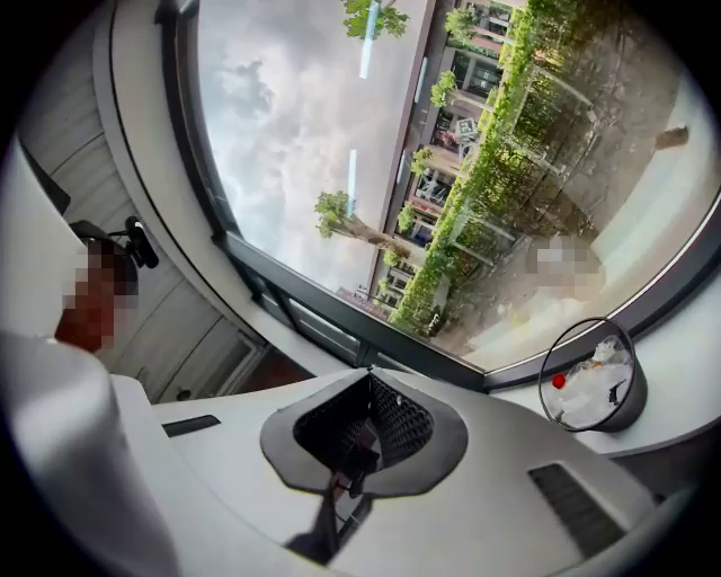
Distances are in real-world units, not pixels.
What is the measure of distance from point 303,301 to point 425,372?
24.66 inches

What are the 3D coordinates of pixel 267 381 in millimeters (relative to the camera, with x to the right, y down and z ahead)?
(-1321, 1255, 1920)

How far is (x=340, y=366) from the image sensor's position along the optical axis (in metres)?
1.371

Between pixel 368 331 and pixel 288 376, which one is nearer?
pixel 368 331

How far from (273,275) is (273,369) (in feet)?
6.045

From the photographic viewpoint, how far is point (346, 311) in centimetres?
76.3

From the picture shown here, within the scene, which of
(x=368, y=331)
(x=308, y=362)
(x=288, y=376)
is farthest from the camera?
(x=288, y=376)

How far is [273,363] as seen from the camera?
6.781 ft

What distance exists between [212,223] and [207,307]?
92.1 cm

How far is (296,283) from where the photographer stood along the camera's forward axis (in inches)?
32.37

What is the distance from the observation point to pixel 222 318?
156.5 centimetres

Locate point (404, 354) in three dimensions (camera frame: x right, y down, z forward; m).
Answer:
(0.162, 0.281, 0.680)

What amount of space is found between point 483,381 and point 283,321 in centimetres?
163.7

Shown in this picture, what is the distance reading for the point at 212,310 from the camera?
1417 mm

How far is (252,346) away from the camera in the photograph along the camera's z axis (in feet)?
6.404

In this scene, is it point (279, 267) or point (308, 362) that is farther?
point (308, 362)

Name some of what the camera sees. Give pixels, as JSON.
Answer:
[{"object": "bin", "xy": [592, 390]}]

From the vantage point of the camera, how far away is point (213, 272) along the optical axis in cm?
114.3
